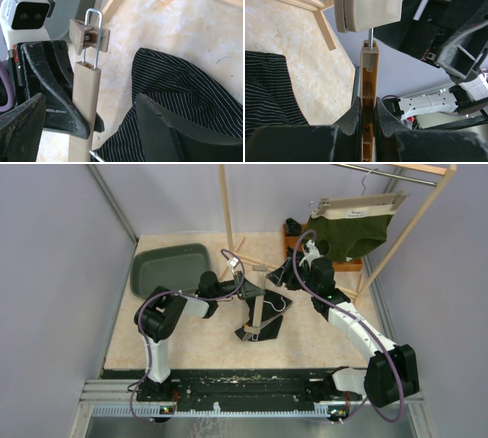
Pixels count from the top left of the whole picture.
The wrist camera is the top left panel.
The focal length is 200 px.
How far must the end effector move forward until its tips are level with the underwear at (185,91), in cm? 8.4cm
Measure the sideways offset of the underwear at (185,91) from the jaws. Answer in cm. Right by 13.1cm
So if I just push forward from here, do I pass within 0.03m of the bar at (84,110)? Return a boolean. False
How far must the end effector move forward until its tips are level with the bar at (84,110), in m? 0.017m
